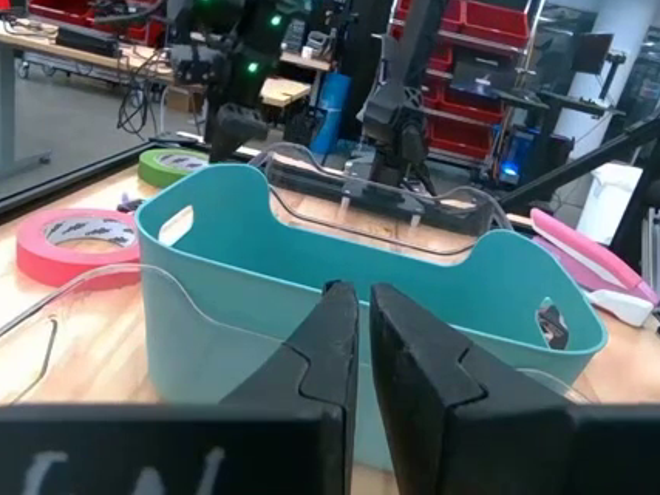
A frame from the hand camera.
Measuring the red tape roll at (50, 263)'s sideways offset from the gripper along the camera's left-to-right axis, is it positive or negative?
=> Negative.
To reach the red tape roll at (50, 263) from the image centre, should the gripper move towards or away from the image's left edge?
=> Towards.
